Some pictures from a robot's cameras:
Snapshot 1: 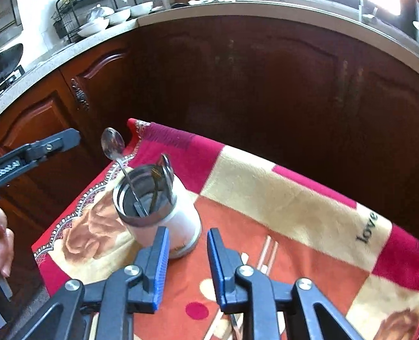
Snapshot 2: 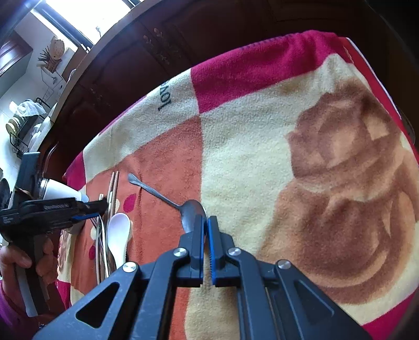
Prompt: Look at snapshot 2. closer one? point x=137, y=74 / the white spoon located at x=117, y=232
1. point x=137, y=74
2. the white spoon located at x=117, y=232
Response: 2

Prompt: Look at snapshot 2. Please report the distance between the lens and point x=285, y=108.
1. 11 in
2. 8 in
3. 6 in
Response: 3

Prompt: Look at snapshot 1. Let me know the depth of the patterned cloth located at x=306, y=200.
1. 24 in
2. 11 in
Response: 2

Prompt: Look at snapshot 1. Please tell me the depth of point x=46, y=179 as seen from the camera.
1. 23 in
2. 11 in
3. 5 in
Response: 1

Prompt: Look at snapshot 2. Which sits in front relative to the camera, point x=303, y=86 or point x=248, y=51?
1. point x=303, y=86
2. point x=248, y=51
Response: 1

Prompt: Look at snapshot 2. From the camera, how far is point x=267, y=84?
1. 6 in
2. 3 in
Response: 1

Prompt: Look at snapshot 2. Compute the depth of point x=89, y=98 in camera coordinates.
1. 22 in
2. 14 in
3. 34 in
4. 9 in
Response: 1

